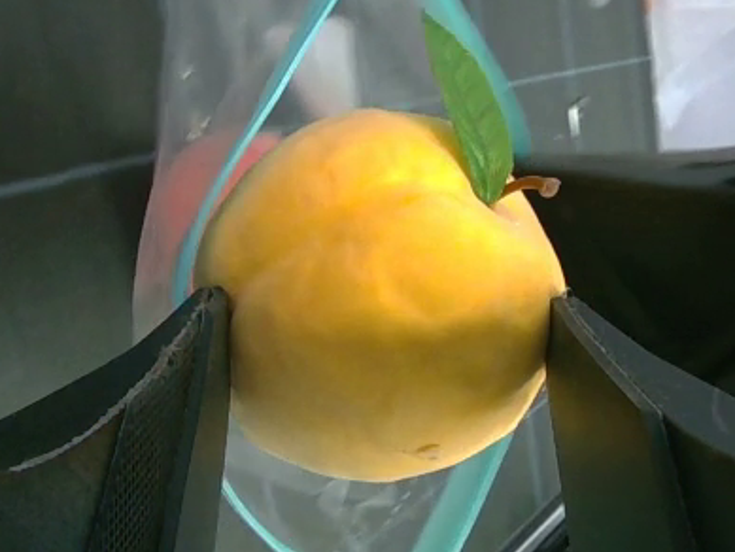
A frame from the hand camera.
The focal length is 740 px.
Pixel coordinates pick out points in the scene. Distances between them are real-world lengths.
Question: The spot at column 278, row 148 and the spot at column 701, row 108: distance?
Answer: 0.585 metres

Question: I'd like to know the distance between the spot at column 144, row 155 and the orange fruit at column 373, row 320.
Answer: 0.195 metres

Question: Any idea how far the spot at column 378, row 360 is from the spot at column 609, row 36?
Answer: 0.501 metres

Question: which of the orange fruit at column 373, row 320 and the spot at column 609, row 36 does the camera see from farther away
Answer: the spot at column 609, row 36

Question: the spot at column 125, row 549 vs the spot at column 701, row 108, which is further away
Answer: the spot at column 701, row 108

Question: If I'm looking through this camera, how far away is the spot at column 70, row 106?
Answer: 0.270 metres

